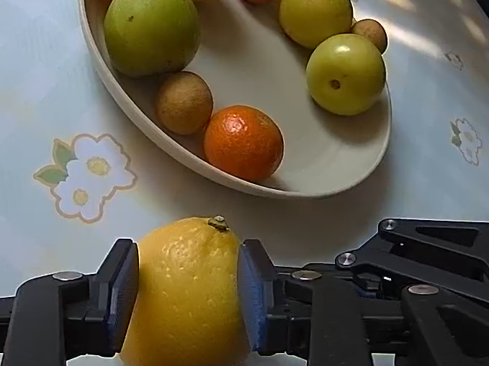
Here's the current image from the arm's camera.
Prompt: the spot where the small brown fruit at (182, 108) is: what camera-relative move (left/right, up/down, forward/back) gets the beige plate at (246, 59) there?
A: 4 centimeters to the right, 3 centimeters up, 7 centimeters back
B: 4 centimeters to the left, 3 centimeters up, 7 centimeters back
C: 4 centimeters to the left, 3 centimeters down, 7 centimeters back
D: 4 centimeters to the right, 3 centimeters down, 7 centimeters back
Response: C

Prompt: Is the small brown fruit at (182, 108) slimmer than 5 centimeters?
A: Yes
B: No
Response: A

